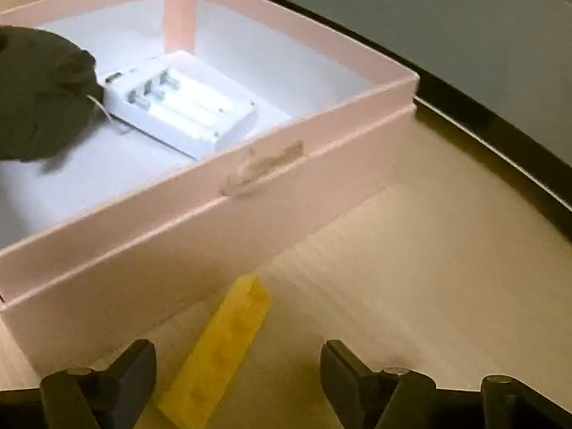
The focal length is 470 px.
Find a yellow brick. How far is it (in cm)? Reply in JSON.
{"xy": [202, 381], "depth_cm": 15.1}
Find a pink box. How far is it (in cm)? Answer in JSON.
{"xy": [94, 242], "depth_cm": 12.7}
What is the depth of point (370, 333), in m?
0.178
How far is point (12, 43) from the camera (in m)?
0.196
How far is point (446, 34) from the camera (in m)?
0.245
